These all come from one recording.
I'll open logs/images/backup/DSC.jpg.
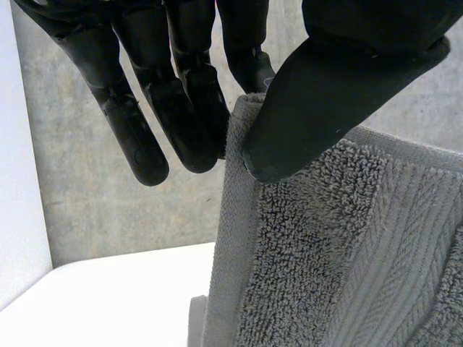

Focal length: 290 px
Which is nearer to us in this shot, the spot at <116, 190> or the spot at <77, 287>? the spot at <77, 287>
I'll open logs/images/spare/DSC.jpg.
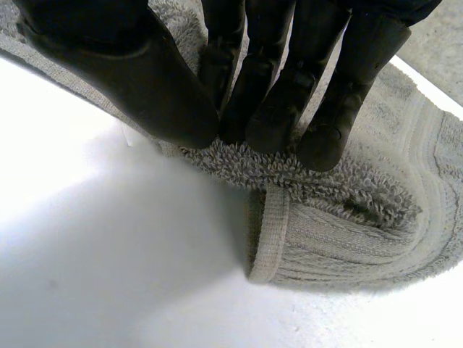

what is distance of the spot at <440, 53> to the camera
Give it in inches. 20.6 inches
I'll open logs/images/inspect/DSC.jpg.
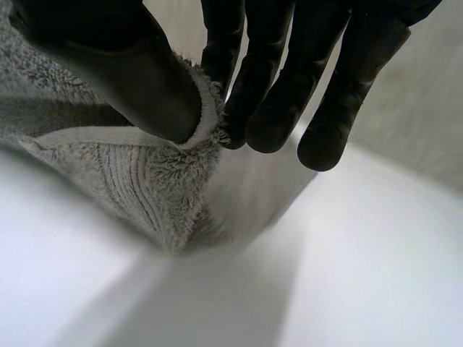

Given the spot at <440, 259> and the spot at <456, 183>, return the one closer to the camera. the spot at <440, 259>
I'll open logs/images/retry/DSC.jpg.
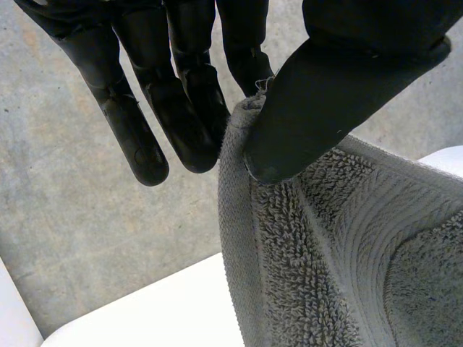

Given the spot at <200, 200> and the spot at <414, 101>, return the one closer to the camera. the spot at <200, 200>
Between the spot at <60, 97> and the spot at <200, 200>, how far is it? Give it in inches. 14.9 inches
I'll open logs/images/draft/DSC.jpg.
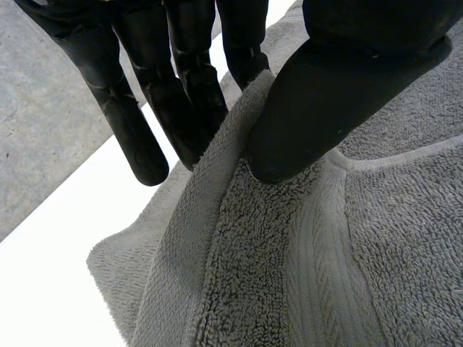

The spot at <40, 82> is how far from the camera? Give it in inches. 20.3 inches
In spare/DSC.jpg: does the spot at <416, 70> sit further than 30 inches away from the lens no
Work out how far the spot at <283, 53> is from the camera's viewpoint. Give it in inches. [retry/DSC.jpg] 28.6 inches
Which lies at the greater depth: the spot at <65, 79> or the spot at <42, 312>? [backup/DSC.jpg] the spot at <65, 79>
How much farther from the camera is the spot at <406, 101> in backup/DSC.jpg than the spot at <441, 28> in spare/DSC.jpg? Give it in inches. 8.0 inches
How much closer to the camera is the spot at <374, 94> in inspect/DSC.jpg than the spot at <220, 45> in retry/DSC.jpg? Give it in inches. 4.1 inches
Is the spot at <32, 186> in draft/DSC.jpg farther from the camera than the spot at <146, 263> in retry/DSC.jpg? no
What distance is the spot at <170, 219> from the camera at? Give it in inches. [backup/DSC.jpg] 25.8 inches
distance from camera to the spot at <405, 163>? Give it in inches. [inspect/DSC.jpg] 24.1 inches
